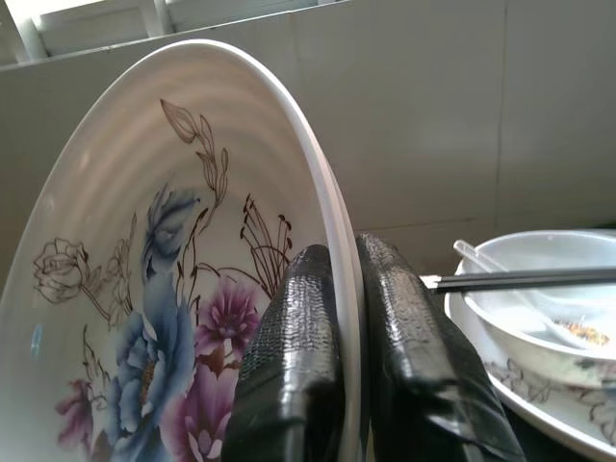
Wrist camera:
[request] Check if the point at (x=83, y=312) is closer to camera than the point at (x=295, y=111).
[reply] No
[request] Identify the one closer to the camera: the point at (x=115, y=286) or the point at (x=186, y=303).
[reply] The point at (x=186, y=303)
[request] Which is the more distant of the point at (x=89, y=196) and the point at (x=184, y=431)?
[reply] The point at (x=89, y=196)
[request] Could you tell me how far apart the point at (x=83, y=312) and the point at (x=186, y=303) really are? A rough figure will do.
[reply] Around 3 inches
[request] Could you work out the distance between the point at (x=295, y=111) and the point at (x=89, y=259)? A rough figure will do.
[reply] Around 6 inches
[request] Estimate depth: the point at (x=89, y=259). A rough figure will do.
[reply] Around 7 inches
[request] Say how far the point at (x=115, y=286) is from the point at (x=184, y=431). A rough figure will do.
[reply] Around 3 inches
